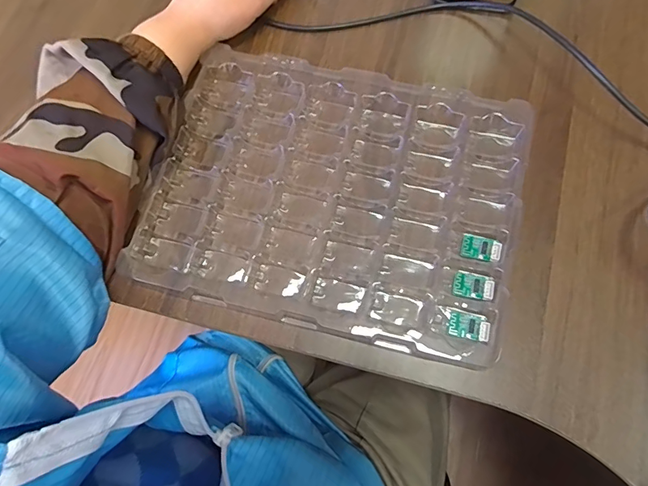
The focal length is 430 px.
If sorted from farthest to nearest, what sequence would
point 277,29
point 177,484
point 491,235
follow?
point 277,29, point 491,235, point 177,484

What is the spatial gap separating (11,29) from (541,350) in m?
0.54

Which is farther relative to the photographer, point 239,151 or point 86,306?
point 239,151

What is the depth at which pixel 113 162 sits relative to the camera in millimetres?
313

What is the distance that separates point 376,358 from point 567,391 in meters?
0.13

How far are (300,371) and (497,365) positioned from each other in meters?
0.30

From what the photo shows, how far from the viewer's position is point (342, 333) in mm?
313

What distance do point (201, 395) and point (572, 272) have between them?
1.142ft

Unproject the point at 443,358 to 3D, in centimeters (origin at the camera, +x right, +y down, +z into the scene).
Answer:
(8.6, 8.3, 30.0)

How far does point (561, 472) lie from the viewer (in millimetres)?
975

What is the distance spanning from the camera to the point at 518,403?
29.1cm

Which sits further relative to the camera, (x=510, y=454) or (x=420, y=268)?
(x=510, y=454)

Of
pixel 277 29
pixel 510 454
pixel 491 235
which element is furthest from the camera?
pixel 510 454

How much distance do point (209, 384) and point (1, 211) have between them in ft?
0.77

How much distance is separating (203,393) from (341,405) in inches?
6.36

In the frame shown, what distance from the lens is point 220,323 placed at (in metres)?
0.32

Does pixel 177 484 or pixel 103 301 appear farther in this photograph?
pixel 103 301

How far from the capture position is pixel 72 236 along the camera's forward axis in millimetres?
309

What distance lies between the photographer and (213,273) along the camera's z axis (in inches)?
13.20

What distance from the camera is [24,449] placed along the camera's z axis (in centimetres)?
16.3

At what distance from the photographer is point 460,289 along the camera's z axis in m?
0.31

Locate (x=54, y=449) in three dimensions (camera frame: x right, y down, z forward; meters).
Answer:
(-0.104, 0.080, 0.171)

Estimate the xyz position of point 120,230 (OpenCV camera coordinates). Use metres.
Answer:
(-0.151, -0.009, 0.328)
